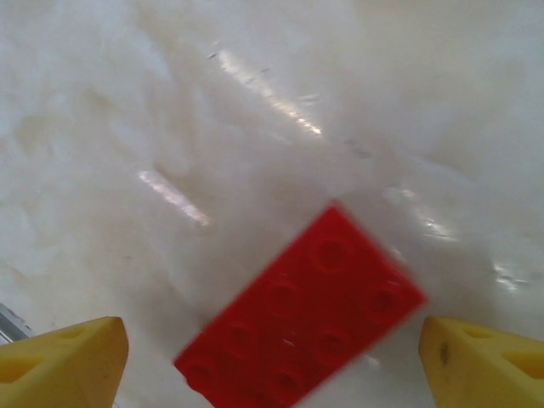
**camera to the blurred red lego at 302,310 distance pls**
Estimated at 82 mm.

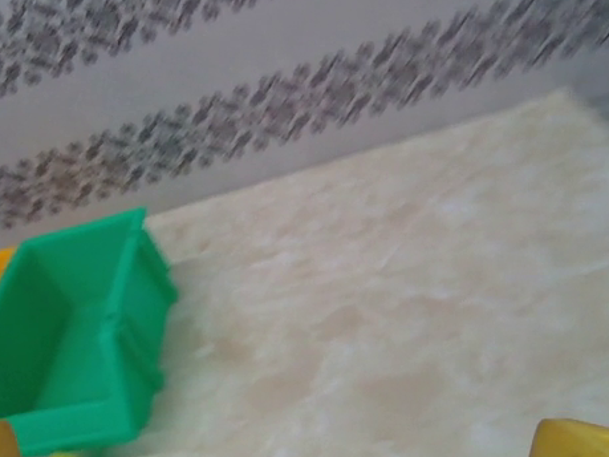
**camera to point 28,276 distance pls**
Estimated at 419 mm.

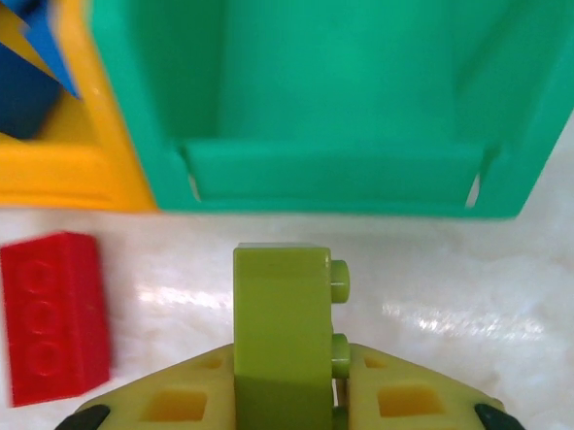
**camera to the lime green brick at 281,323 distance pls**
Estimated at 78 mm.

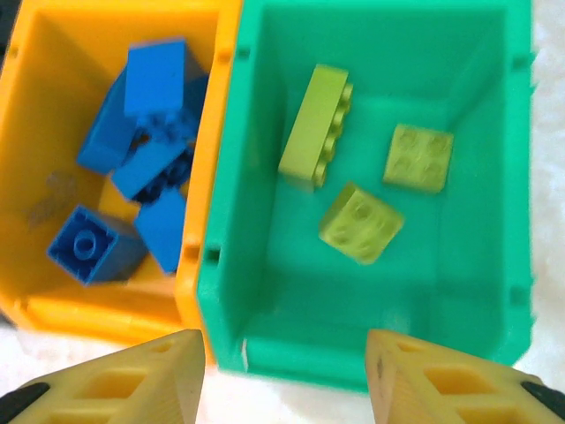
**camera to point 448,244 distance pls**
Estimated at 181 mm.

